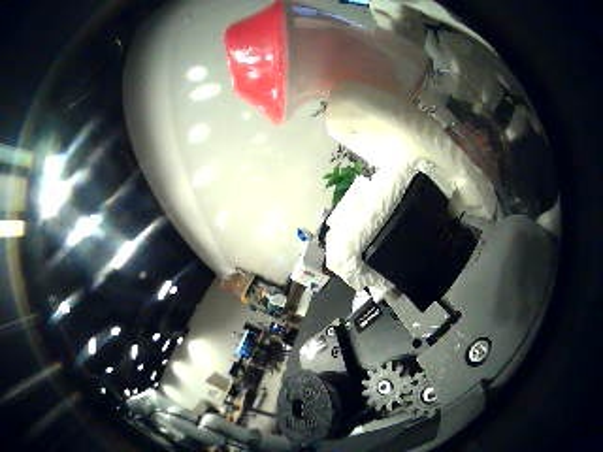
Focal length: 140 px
[request] Length of the straight line joining the point at (264, 187) and the point at (279, 345) in m?
[reply] 4.5 meters
[request] Need depth of the point at (242, 240) from the camera. Use m.
[reply] 1.6 meters
[request] Camera-to-point at (323, 287) range in m?
[reply] 0.8 meters
